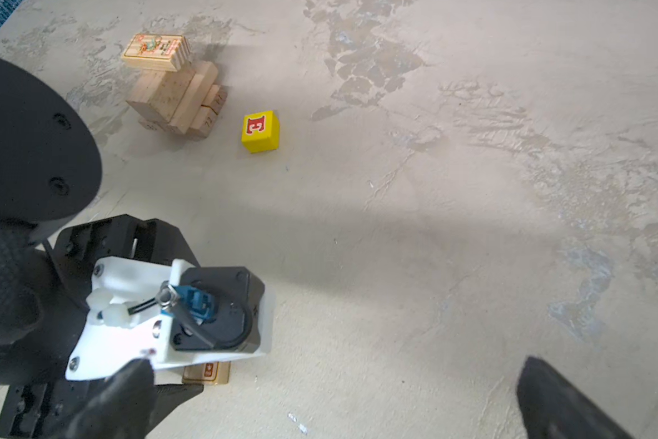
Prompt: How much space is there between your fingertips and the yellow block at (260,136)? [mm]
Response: About 264 mm from the yellow block at (260,136).

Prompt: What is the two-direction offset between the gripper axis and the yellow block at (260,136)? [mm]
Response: Move the gripper 65 mm left and 39 mm down.

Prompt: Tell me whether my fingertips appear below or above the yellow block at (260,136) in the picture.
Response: The fingertips appear below the yellow block at (260,136) in the picture.

